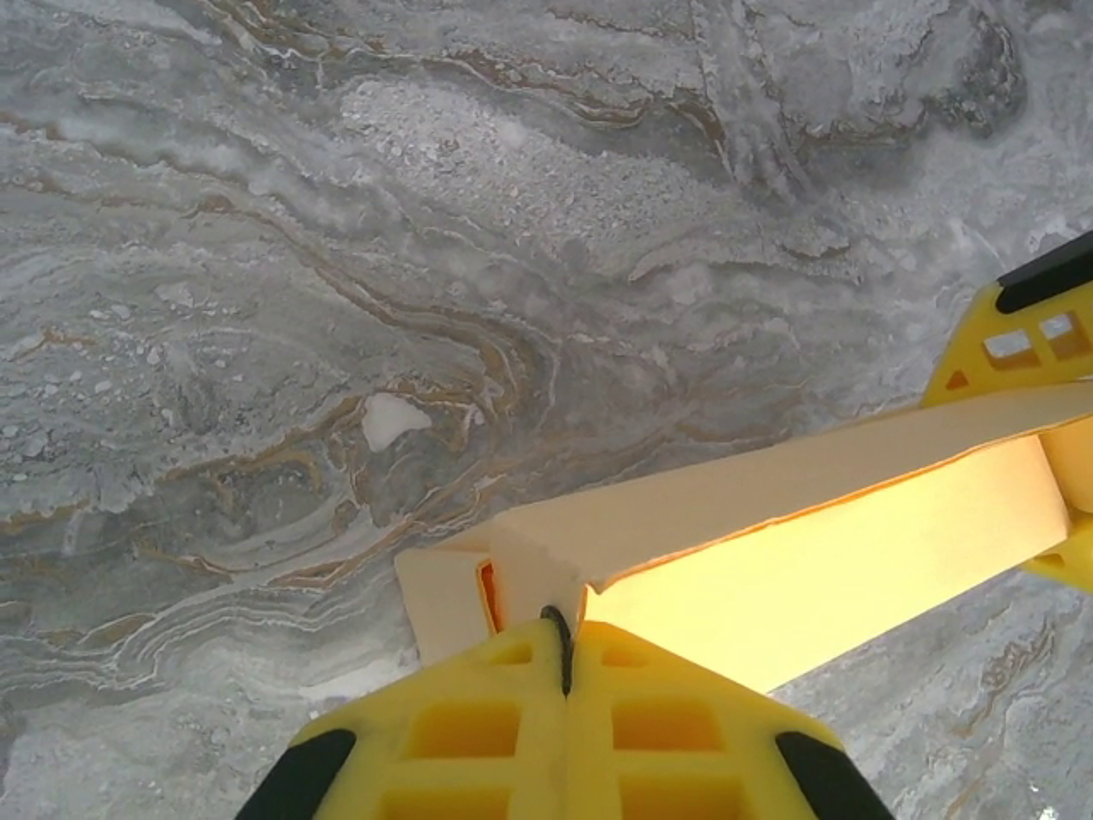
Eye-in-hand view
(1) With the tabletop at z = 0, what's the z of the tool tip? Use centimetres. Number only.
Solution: 12
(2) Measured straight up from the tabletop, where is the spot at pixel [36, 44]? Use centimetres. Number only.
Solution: 0
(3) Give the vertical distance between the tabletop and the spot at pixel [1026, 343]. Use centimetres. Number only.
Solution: 11
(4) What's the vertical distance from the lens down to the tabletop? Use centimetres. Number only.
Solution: 22
